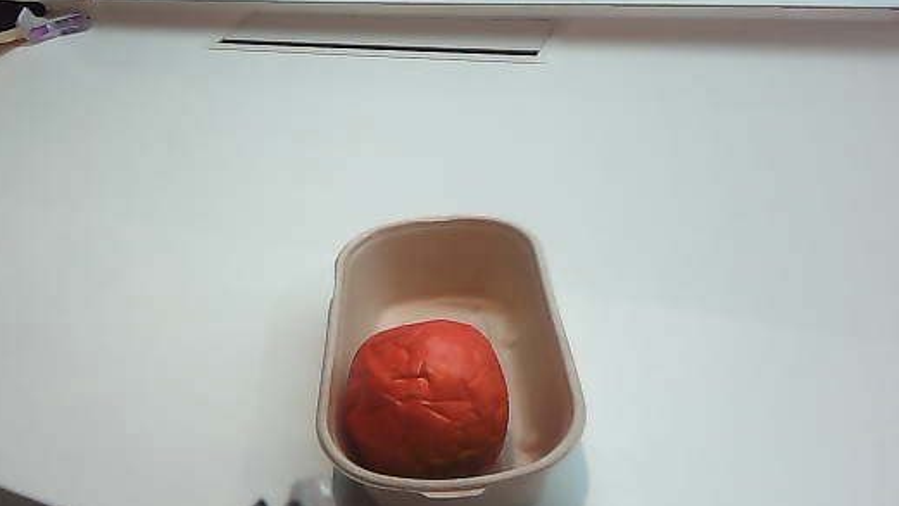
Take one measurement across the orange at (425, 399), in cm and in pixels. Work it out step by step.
Actual size ≈ 7.2 cm
Edges: (340, 399), (508, 399)
Size in the image = 508 − 340 = 168 px
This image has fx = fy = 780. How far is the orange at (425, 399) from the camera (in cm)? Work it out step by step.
Distance = focal length × actual size / size in the image = 780 × 7.2 / 168 = 33.4 cm
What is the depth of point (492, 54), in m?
0.776
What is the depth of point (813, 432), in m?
0.361
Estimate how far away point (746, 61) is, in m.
0.686
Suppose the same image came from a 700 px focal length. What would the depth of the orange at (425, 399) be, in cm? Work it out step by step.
Distance = focal length × actual size / size in the image = 700 × 7.2 / 168 = 30.0 cm
